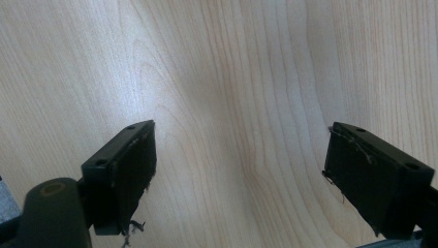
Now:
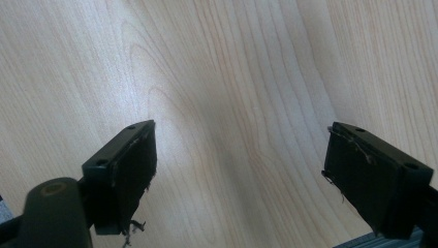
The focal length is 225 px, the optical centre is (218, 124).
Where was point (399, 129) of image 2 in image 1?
hidden
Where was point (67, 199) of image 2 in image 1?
on the gripper
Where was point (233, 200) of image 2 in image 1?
[226, 213]
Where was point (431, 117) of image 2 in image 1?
[418, 153]
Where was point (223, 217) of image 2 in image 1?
[215, 226]
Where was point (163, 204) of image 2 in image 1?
[161, 210]
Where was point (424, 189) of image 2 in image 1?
on the gripper
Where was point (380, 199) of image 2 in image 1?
on the gripper
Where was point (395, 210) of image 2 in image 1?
on the gripper
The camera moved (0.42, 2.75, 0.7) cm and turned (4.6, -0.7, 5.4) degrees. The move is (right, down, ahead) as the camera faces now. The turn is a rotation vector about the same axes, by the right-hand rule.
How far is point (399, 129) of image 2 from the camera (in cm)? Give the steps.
Same point in image 1: hidden, so can't triangulate
Depth: about 16.8 cm
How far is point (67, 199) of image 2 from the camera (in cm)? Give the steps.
Same point in image 1: it moves with the camera, so can't triangulate
Depth: about 5.9 cm
